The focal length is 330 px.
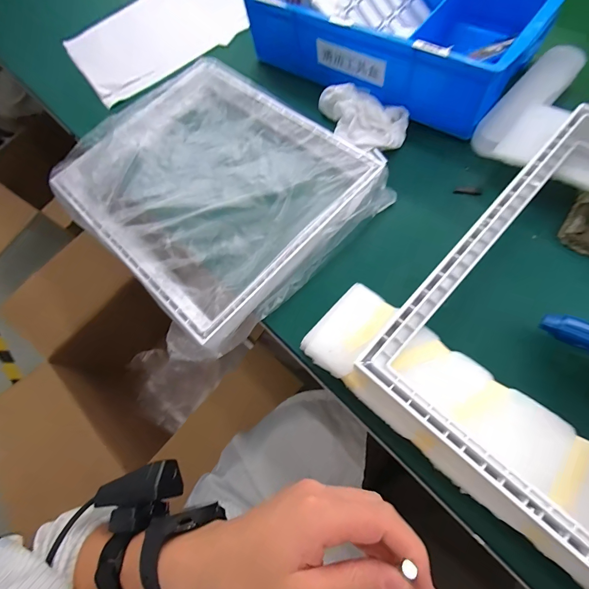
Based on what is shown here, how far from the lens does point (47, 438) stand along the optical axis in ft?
3.160

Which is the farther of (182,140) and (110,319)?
(110,319)

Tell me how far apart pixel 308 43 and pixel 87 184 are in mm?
324

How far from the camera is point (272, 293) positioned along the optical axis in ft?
1.100

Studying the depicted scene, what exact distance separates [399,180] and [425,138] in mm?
68

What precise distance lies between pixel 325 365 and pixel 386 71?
34.5 centimetres

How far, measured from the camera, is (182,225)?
0.371m

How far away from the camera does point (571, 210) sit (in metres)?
0.329

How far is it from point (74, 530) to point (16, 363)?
4.722 feet

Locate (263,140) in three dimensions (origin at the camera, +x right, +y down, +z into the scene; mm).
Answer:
(-39, -191, 407)

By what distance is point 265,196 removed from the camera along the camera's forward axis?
371 millimetres

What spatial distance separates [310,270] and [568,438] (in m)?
0.245

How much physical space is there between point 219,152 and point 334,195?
0.544 feet

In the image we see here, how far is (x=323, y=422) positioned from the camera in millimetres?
432

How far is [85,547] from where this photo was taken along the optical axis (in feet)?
0.924

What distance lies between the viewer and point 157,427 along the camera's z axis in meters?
0.987

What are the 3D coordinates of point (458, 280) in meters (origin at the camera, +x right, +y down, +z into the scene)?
(0.138, -0.012, 0.276)

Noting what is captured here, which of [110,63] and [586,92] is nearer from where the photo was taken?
[110,63]

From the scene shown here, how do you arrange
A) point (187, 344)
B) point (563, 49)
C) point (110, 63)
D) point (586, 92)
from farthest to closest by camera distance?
1. point (586, 92)
2. point (110, 63)
3. point (563, 49)
4. point (187, 344)

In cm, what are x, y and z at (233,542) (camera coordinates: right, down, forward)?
(-3.8, 15.5, 20.5)

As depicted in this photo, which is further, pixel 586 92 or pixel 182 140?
pixel 586 92

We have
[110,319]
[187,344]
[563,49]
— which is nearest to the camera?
[187,344]

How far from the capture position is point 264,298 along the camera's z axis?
1.095ft
